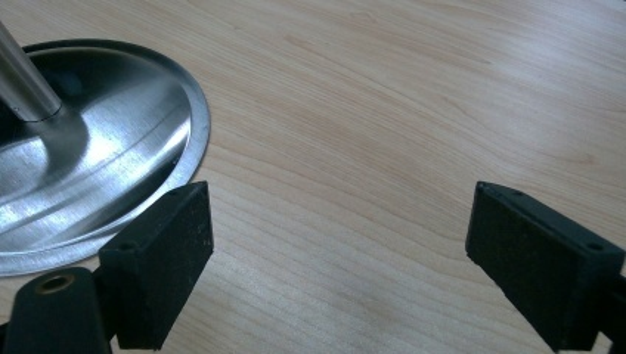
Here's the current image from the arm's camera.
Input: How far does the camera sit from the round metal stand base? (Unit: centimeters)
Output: Approx. 16.4 cm
